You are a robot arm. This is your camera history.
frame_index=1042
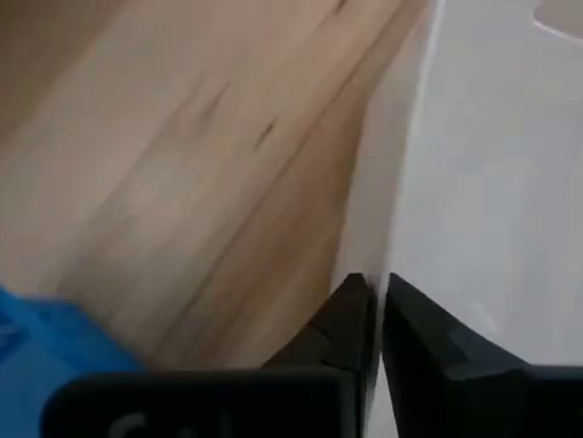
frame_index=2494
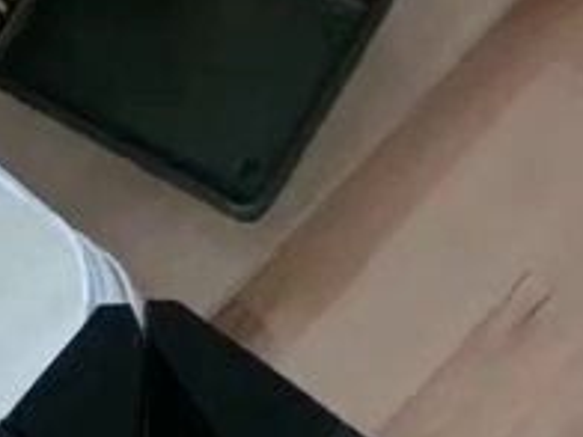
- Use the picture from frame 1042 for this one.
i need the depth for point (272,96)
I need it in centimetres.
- 18.9 centimetres
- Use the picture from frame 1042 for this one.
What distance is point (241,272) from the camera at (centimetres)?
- 18.5 centimetres
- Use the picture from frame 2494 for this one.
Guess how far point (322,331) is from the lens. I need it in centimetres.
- 38.4 centimetres
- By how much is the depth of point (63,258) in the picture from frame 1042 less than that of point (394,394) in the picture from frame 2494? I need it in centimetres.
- 20.0 centimetres
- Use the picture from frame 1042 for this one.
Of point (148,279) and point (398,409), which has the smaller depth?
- Point (398,409)
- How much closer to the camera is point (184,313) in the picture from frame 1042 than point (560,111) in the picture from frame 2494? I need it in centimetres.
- 21.5 centimetres
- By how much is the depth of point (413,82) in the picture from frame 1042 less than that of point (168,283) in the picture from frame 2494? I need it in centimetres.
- 16.6 centimetres
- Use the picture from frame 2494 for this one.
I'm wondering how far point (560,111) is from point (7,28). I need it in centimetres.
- 21.5 centimetres
